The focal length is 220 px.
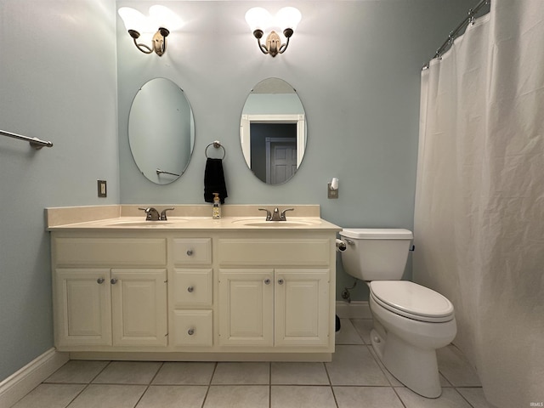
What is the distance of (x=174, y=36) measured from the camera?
5.24 ft

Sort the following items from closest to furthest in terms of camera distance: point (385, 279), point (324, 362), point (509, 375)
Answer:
1. point (509, 375)
2. point (324, 362)
3. point (385, 279)

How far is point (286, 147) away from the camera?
163 centimetres

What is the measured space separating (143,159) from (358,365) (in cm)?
195

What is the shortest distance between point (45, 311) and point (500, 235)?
2.20m

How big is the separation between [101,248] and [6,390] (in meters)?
0.66

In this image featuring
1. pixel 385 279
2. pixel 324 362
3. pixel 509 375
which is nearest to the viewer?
pixel 509 375

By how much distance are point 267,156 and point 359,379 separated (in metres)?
1.44

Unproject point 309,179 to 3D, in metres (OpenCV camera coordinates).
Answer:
(0.29, -0.18, 1.65)

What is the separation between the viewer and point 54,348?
3.81 ft

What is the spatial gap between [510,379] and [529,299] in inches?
13.9

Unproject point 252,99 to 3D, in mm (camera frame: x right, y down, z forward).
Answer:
(-148, -775, 1614)

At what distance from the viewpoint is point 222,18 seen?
1.59 m

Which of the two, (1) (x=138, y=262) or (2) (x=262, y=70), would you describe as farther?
(2) (x=262, y=70)

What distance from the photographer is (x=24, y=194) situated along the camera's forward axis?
103cm

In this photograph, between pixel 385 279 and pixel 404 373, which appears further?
pixel 385 279

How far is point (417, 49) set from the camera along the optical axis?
1603 mm

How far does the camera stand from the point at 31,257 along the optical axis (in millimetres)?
1057

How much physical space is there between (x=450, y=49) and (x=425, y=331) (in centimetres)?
160

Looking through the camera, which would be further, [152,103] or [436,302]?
[152,103]

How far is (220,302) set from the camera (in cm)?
114

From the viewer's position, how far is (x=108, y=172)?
154 centimetres

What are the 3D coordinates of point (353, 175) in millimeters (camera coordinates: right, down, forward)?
(615, -216, 1656)
